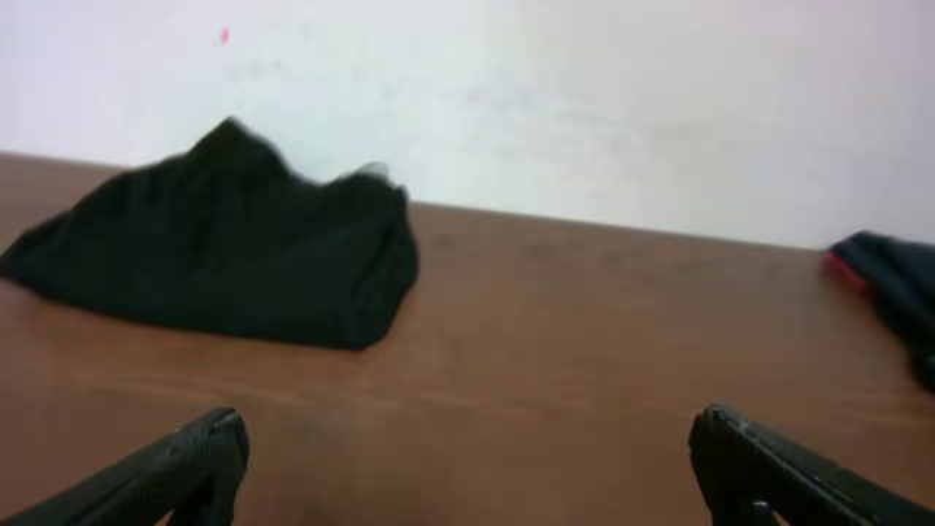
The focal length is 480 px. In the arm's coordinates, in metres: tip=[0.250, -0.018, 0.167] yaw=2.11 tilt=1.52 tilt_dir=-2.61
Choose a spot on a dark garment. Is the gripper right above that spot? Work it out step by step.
Dark garment: at (212, 246)
Going straight down, the gripper lands: below the picture
Gap right in the picture ≈ -0.197 m
Gap up in the picture ≈ 0.295 m
Picture right, in the arm's axes = (cos(yaw), sin(yaw)) = (cos(2.11), sin(2.11)) = (-0.513, 0.858)
Picture up, in the arm's axes = (-sin(yaw), cos(yaw)) = (-0.858, -0.513)
Move = gap right · picture right + gap up · picture up = -0.197 · (-0.513, 0.858) + 0.295 · (-0.858, -0.513) = (-0.152, -0.320) m
Target = tip + move = (0.250, -0.018) + (-0.152, -0.320) = (0.098, -0.338) m
Distance to move = √((-0.152)² + (-0.320)²) = 0.354 m
Lined up (within 0.02 m)? 0.354 ≥ 0.02, so no
